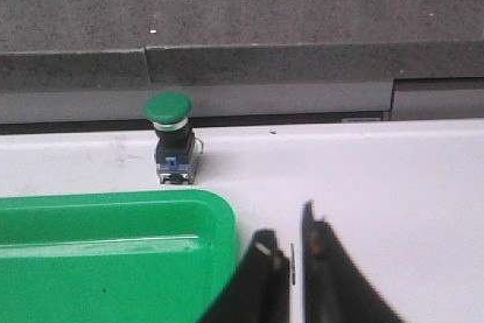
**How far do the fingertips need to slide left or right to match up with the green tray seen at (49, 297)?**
Left: 0.171 m.

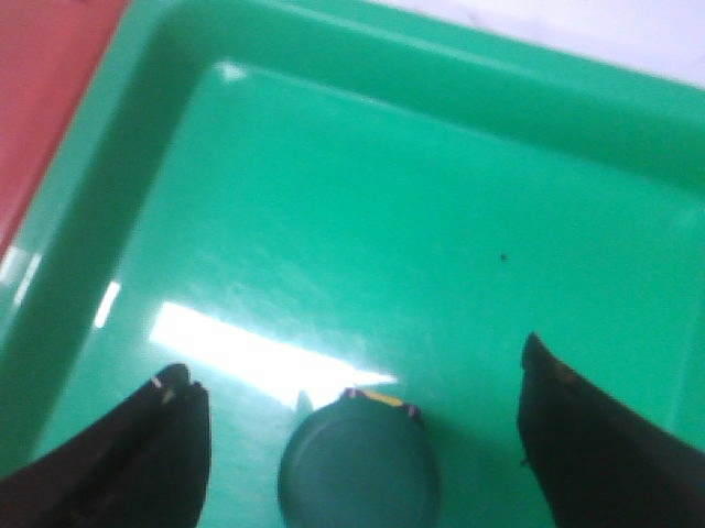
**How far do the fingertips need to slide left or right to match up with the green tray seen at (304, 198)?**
Left: 0.023 m.

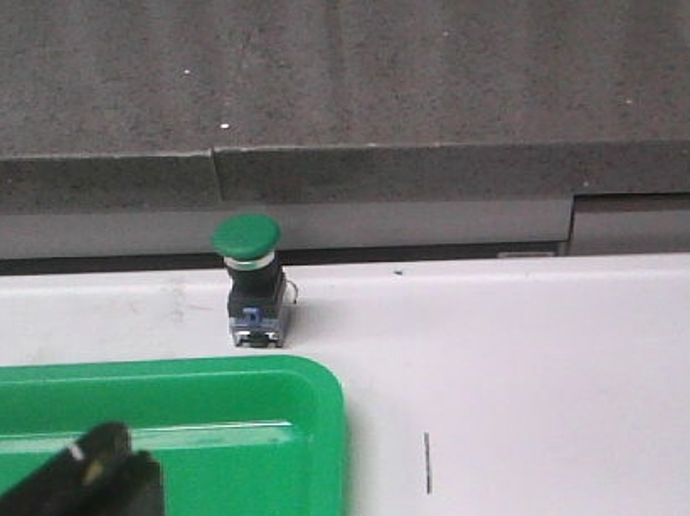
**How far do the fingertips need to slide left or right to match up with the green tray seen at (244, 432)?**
Left: 0.095 m.

